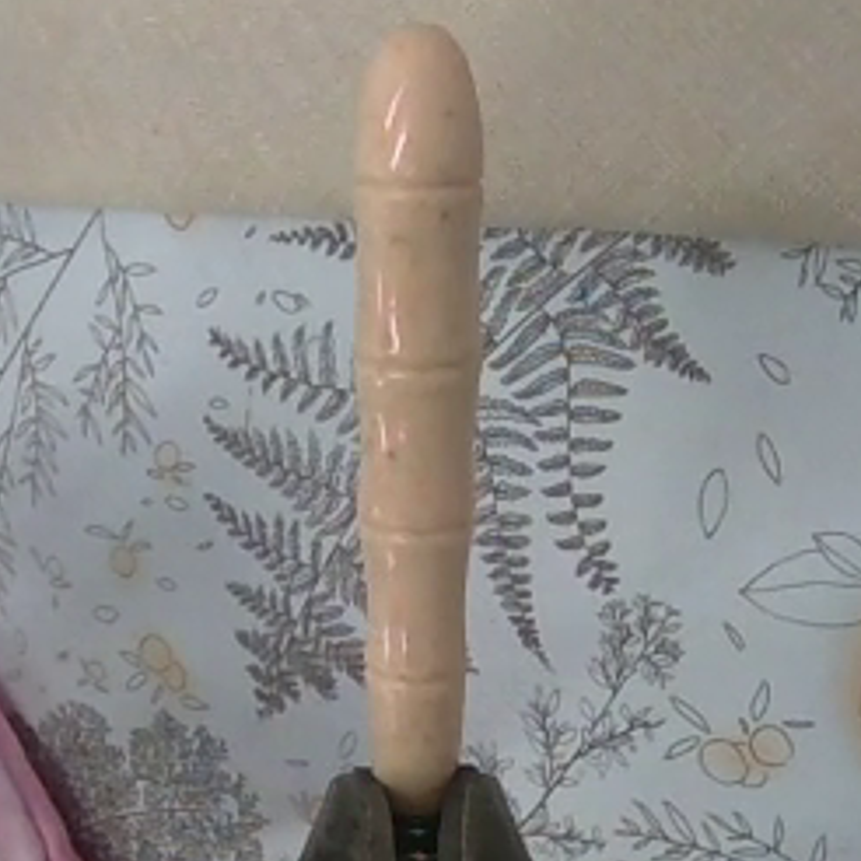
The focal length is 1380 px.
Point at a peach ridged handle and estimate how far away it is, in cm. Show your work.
Pixel: (421, 411)
Edge pixels: (418, 29), (418, 810)
Size in pixels = 810 − 29 = 781 px
Real size ≈ 7.3 cm
Distance from the camera = focal length × real size ÷ size in pixels = 1380 × 7.3 ÷ 781 = 12.9 cm
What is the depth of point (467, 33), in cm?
23.8
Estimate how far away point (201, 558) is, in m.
0.321
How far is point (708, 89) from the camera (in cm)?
21.6
